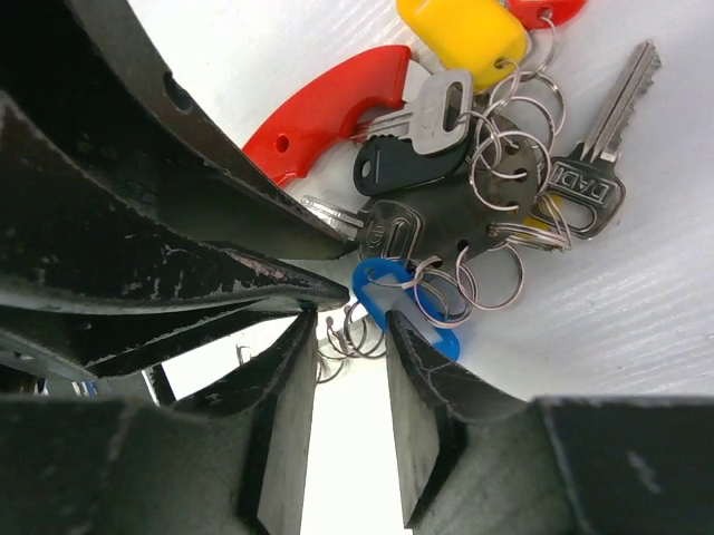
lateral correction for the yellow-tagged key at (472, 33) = right
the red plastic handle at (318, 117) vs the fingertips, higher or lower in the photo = higher
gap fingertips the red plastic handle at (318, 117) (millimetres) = 73
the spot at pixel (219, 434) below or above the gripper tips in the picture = below
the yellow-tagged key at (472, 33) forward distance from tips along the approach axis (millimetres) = 49
